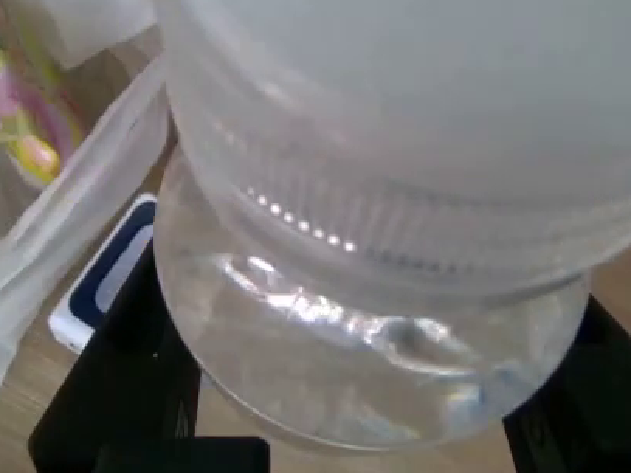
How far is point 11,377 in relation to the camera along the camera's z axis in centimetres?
33.0

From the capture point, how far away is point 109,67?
356 mm

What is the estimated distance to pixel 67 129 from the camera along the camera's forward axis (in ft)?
0.985

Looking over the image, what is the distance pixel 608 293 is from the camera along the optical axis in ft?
1.604

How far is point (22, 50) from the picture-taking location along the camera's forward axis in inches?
11.25

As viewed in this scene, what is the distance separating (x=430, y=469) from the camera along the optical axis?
1.245 feet

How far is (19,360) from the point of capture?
1.097 ft
